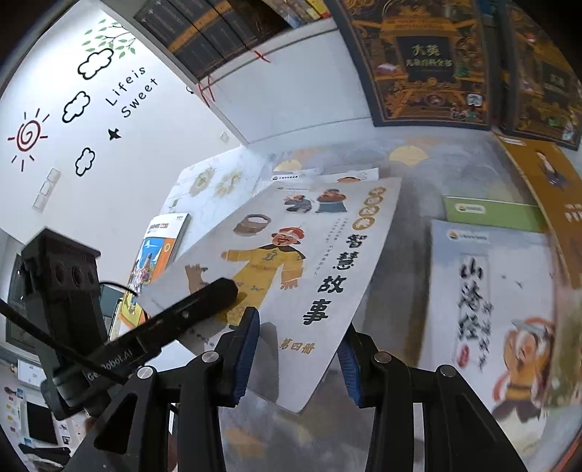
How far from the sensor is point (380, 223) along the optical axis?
0.15m

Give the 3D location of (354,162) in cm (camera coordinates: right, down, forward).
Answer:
(8.3, -12.7, 28.3)

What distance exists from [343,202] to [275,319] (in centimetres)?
11.7

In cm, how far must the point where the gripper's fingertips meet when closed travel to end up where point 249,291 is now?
3.4

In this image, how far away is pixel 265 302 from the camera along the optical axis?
0.426ft

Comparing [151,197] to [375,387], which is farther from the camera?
[151,197]

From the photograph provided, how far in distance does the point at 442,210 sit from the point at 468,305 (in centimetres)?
10.5

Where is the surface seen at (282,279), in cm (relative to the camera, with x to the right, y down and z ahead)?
(-0.7, 1.5, 14.0)

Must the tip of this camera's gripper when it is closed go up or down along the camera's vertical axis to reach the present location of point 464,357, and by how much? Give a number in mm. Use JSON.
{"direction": "down", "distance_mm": 48}

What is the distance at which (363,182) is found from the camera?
0.688 feet

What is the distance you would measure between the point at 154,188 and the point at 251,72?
47.86 inches

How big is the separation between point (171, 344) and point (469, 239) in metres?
0.43

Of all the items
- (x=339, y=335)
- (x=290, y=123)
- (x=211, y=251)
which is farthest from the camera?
(x=290, y=123)

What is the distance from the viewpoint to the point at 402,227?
214 mm

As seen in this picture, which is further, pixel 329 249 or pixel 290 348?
pixel 329 249

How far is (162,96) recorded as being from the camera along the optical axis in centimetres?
104.0

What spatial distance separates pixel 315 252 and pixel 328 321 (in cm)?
5.4

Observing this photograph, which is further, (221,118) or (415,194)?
(221,118)

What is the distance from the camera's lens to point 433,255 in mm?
177

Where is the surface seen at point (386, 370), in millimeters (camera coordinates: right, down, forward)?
(32, 39, 65)

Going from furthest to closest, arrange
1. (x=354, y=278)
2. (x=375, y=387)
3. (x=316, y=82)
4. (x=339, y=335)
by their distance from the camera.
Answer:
(x=316, y=82) > (x=354, y=278) > (x=339, y=335) > (x=375, y=387)

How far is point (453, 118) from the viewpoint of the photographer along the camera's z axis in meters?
0.21

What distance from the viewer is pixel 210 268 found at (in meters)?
0.17

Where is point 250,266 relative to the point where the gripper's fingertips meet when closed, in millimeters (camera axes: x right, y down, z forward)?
(-32, -28, 28)

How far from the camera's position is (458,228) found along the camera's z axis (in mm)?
173

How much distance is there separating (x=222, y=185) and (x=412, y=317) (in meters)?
0.40

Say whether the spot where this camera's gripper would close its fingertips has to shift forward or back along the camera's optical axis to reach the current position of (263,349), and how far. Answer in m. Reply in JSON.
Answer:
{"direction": "back", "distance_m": 0.021}
